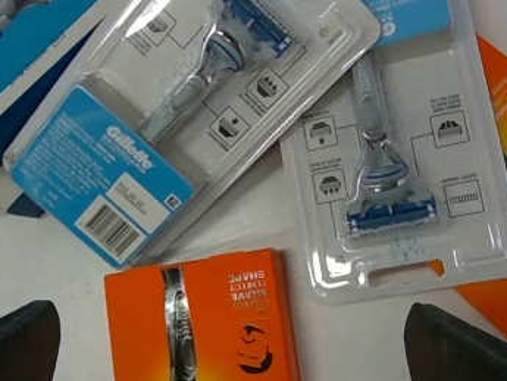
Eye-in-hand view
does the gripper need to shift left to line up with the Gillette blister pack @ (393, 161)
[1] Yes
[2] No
[2] No
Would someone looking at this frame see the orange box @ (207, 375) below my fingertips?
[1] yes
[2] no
[1] yes
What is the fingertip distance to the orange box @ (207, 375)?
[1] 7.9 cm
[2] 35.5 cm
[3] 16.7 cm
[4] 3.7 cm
[3] 16.7 cm
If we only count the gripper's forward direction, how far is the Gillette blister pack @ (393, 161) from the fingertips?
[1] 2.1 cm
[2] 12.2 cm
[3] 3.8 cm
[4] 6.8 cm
[2] 12.2 cm
